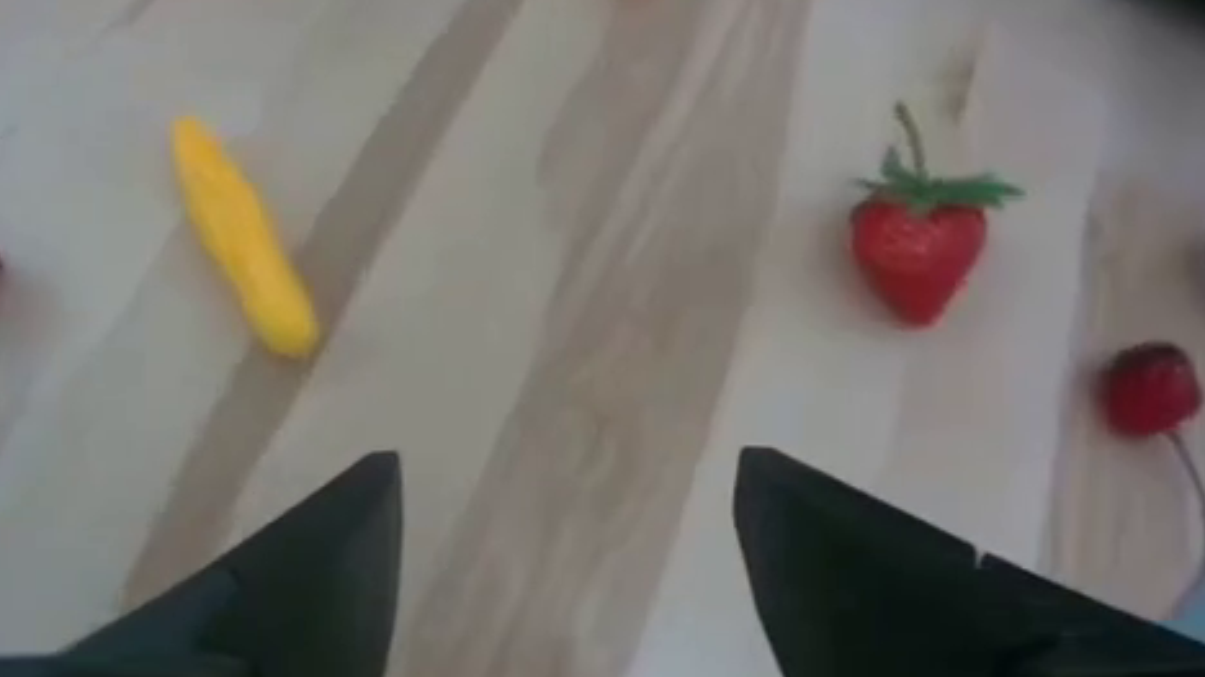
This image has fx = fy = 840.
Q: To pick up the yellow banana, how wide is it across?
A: 1.5 cm
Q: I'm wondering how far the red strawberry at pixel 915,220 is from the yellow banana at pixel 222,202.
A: 16.6 cm
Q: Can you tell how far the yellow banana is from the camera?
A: 18.7 cm
